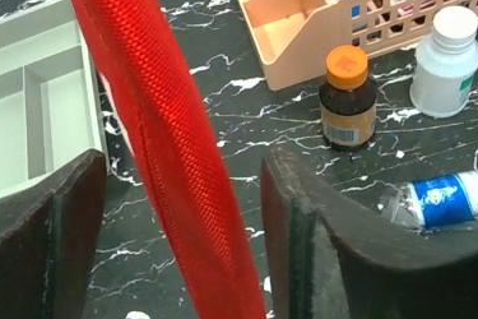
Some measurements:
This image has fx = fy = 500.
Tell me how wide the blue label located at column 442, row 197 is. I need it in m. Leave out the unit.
0.032

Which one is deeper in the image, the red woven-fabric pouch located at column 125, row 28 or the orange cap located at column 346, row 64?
orange cap

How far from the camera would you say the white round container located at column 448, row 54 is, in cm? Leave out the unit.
35.9

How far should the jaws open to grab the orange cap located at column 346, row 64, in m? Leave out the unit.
0.028

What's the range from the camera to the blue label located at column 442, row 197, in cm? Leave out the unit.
35.6

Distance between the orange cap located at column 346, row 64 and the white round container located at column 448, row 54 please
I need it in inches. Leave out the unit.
3.0

